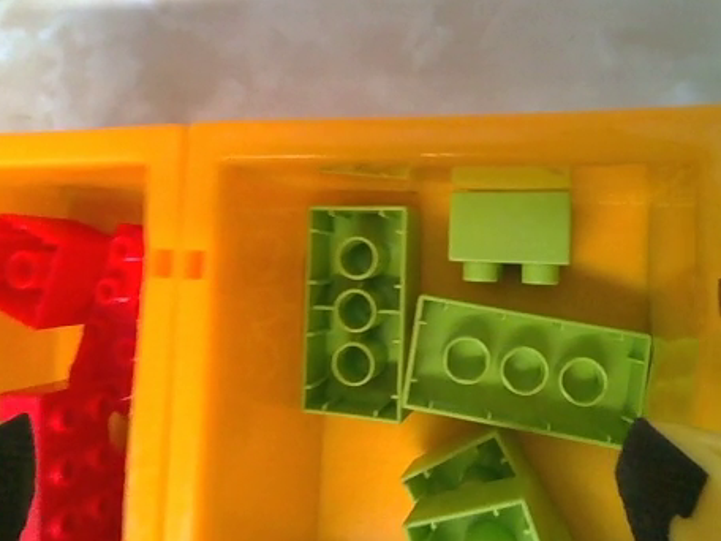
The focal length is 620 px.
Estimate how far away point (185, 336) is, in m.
0.148
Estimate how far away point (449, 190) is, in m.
0.172
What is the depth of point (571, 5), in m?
0.196
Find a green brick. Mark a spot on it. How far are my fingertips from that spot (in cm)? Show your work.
Where the fingertips would meet: pixel (323, 453), depth: about 9.3 cm
Green brick: pixel (506, 369), depth: about 17.4 cm
Forward = object depth - fingertip depth = 17.4 - 9.3 = 8.1 cm
Right of the fingertips: about 5.2 cm
Down from the fingertips: about 0.7 cm
Total distance = sqrt(forward^2 + right^2 + down^2) = sqrt(8.1^2 + 5.2^2 + 0.7^2) = 9.7 cm
